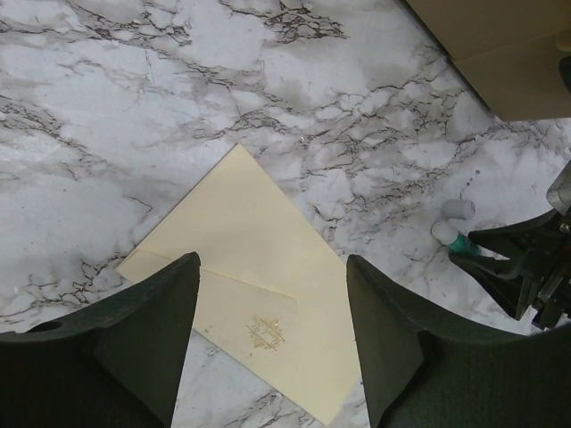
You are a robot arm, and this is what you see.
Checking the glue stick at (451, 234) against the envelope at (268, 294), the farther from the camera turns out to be the glue stick.
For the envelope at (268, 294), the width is 4 inches.
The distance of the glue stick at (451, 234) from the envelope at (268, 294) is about 8 inches.
